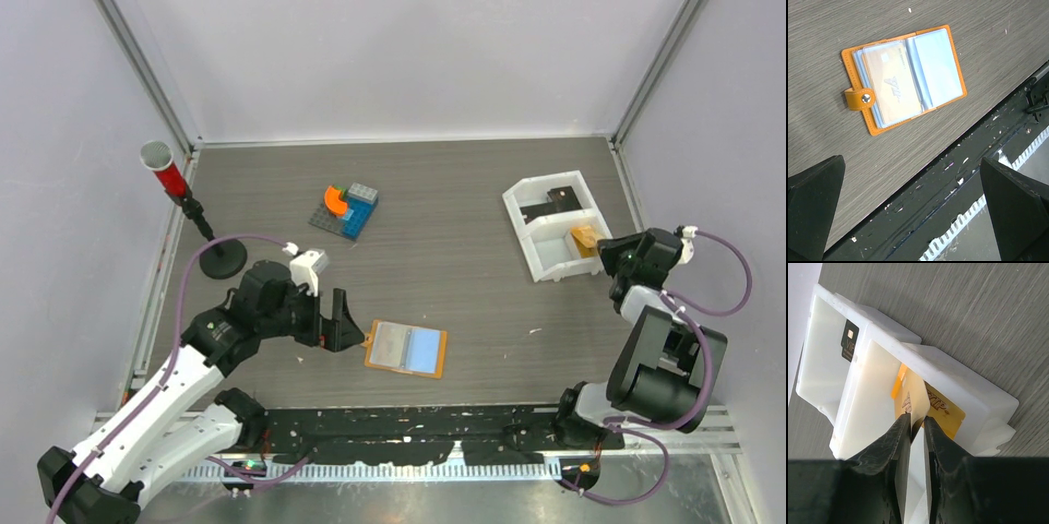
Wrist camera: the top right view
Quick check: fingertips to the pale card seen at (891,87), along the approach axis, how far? around 14 cm
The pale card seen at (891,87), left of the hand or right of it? left
